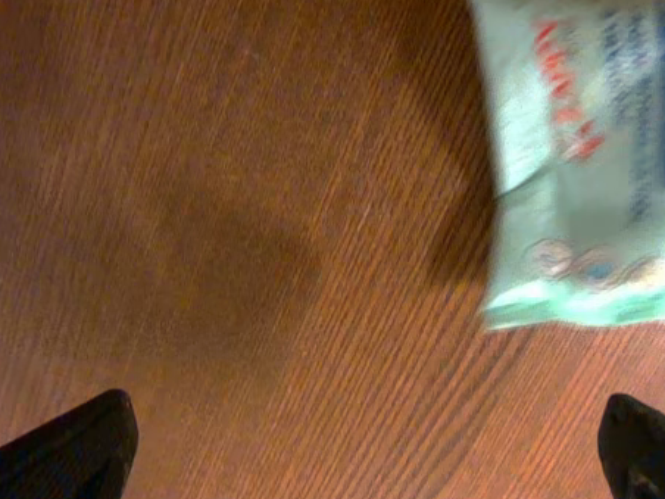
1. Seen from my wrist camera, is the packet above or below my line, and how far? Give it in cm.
up 6.3 cm
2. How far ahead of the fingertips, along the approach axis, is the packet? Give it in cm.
7.6 cm
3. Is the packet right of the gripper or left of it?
right
